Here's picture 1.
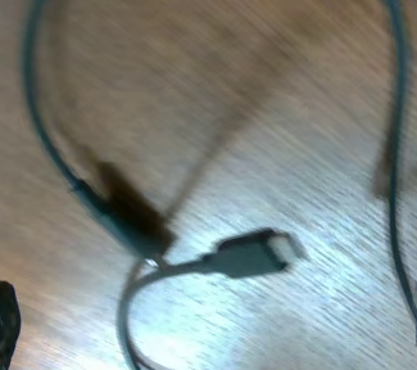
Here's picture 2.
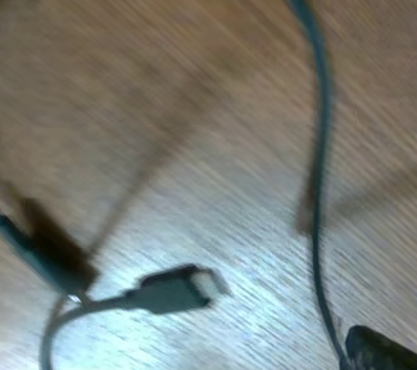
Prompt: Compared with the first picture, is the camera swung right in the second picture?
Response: yes

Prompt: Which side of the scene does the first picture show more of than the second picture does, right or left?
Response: left

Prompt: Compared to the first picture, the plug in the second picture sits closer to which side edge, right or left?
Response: left

